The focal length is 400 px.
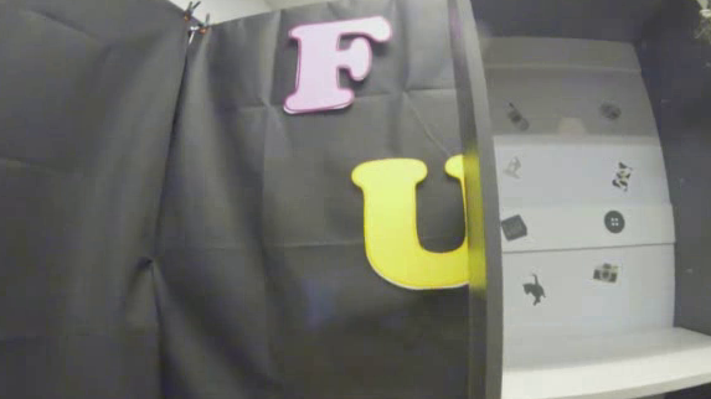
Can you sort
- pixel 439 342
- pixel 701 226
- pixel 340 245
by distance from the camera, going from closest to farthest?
pixel 701 226 → pixel 439 342 → pixel 340 245

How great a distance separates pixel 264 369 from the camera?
0.897 m

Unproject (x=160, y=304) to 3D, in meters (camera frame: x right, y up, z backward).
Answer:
(-0.526, -0.304, -0.935)

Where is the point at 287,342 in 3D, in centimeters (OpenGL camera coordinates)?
(-17.1, -39.2, -89.6)

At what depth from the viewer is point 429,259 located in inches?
33.15

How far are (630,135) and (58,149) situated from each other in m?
1.196

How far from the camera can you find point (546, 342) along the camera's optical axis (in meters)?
0.565

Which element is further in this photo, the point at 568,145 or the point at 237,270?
the point at 237,270

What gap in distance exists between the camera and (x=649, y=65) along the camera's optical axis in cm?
58.7

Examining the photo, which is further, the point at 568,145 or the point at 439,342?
the point at 439,342

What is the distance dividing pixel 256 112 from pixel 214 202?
29.9 cm

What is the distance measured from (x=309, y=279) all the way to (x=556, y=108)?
689mm

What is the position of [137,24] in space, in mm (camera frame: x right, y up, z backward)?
(-641, 594, -929)

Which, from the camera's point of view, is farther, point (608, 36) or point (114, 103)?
point (114, 103)

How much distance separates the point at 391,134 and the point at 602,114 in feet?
1.627

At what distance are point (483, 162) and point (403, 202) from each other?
1.760ft

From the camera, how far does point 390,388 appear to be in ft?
2.697

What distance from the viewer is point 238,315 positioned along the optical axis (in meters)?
0.923

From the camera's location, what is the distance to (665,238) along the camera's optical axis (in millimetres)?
559

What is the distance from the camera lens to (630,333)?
53.5 cm

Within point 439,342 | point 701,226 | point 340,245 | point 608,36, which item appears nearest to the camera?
point 701,226

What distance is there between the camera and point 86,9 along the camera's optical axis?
74.0 cm

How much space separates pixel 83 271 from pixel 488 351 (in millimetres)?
854
